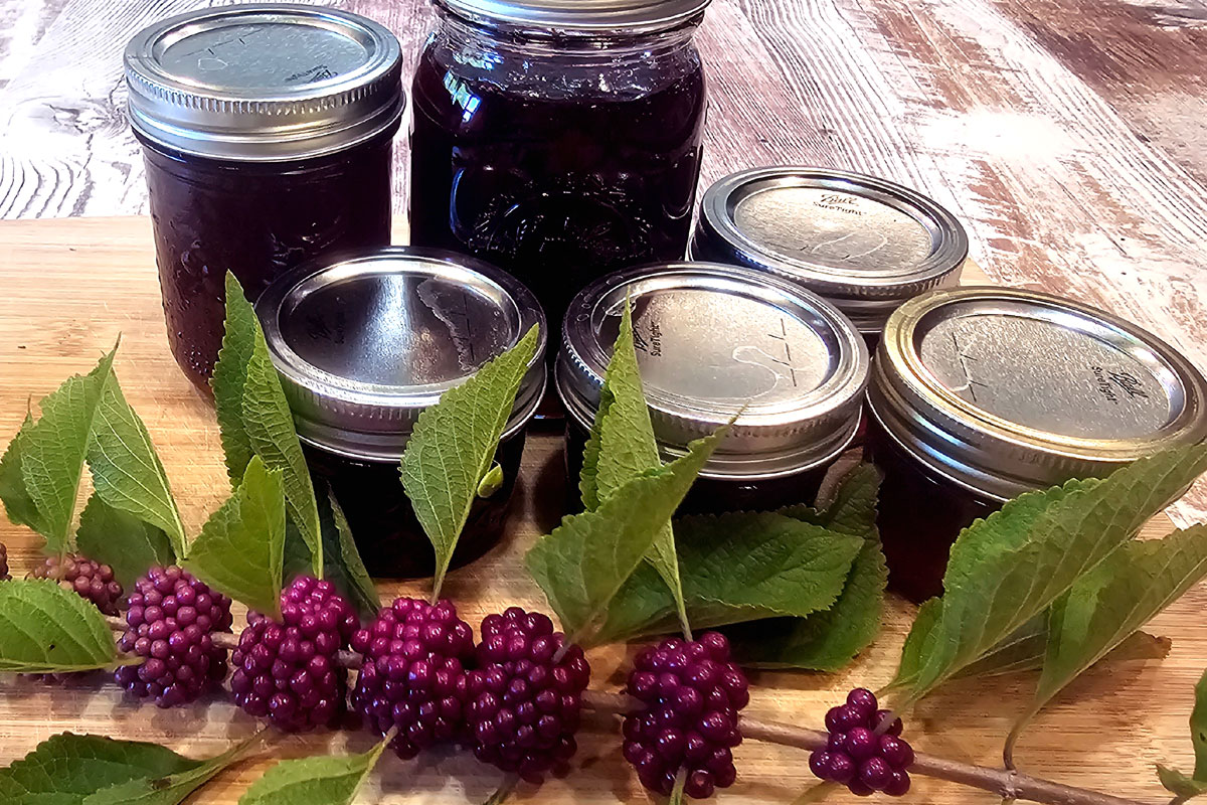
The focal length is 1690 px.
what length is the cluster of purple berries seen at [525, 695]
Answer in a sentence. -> The actual length of the cluster of purple berries seen at [525, 695] is close to 3.4 cm.
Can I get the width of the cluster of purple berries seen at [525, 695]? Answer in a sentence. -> From the image, the width of the cluster of purple berries seen at [525, 695] is estimated at 2.3 cm.
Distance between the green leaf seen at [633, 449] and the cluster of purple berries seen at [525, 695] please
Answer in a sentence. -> The direct distance between the green leaf seen at [633, 449] and the cluster of purple berries seen at [525, 695] works out to 5.4 cm.
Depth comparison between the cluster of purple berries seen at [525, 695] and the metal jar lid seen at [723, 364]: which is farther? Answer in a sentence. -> Of the cluster of purple berries seen at [525, 695] and the metal jar lid seen at [723, 364], the more remote from the camera is the metal jar lid.
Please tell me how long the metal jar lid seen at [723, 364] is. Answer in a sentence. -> The longest side of the metal jar lid seen at [723, 364] is approximately 7.1 cm.
